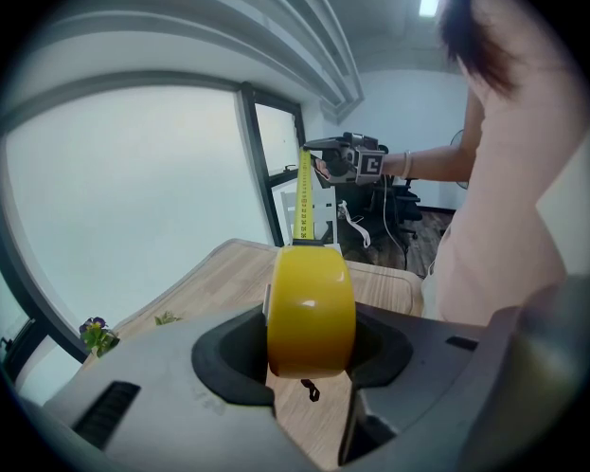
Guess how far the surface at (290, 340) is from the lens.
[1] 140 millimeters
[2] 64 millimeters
[2] 64 millimeters
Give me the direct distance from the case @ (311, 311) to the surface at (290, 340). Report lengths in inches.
0.8 inches
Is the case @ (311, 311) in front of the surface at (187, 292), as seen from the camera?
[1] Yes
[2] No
[1] Yes
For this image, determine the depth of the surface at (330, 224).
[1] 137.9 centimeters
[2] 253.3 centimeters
[1] 137.9 centimeters
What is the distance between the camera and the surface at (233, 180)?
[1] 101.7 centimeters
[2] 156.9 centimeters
[1] 101.7 centimeters
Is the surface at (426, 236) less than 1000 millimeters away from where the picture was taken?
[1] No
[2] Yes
[1] No
